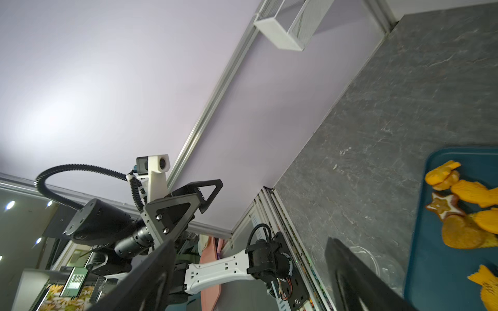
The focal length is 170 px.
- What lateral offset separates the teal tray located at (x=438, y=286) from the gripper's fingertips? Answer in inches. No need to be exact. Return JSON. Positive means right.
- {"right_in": 13}
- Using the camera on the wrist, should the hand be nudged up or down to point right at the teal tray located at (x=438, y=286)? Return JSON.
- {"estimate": "down"}
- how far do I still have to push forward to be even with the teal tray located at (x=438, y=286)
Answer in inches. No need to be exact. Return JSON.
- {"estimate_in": 4}
